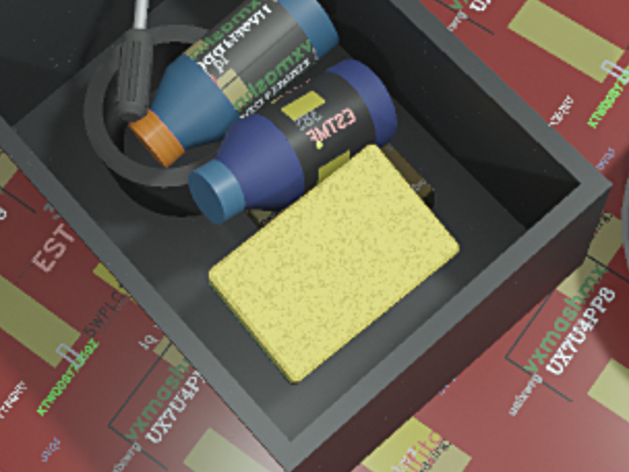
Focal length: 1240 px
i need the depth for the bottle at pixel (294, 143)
Looks like 24.6 inches.
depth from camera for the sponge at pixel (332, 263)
Around 23.6 inches.
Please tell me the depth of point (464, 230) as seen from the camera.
It's about 27.6 inches away.
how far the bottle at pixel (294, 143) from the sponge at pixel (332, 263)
Close to 2.6 inches.
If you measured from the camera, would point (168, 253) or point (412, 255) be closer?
That's point (412, 255).
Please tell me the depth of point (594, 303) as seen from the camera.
The camera is 26.9 inches from point (594, 303).
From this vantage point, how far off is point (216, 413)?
The camera is 26.9 inches from point (216, 413).
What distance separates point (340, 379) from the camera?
About 26.8 inches from the camera.
